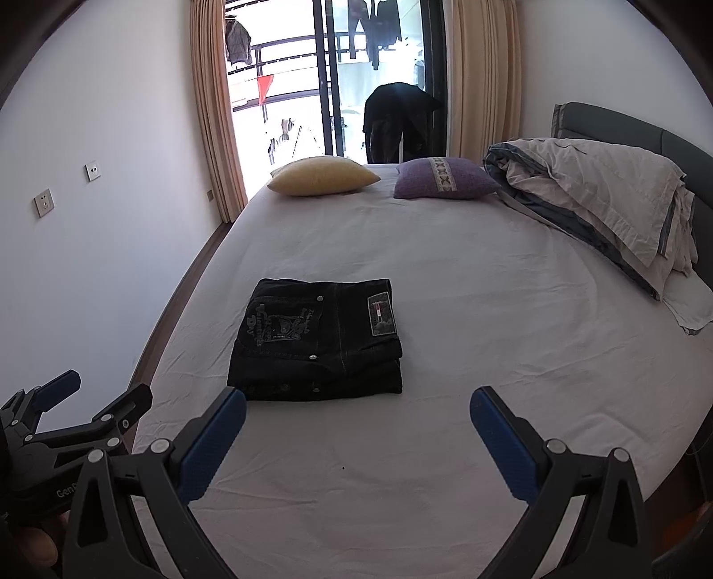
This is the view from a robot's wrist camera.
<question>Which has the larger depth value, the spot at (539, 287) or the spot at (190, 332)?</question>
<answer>The spot at (539, 287)</answer>
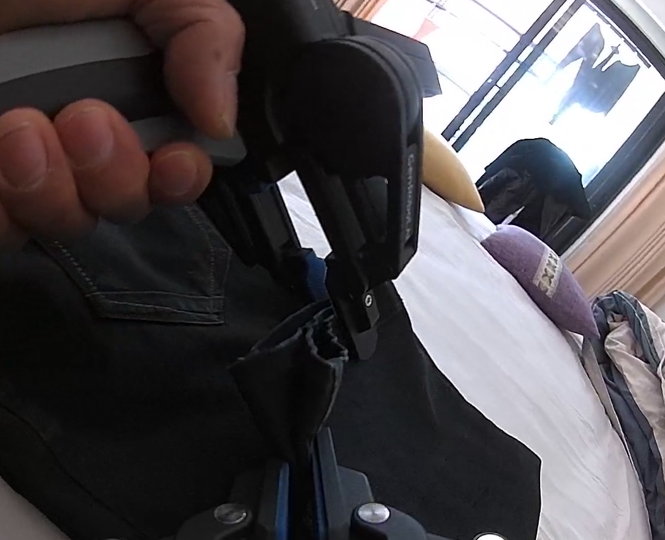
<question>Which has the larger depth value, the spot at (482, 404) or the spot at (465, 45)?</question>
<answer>The spot at (465, 45)</answer>
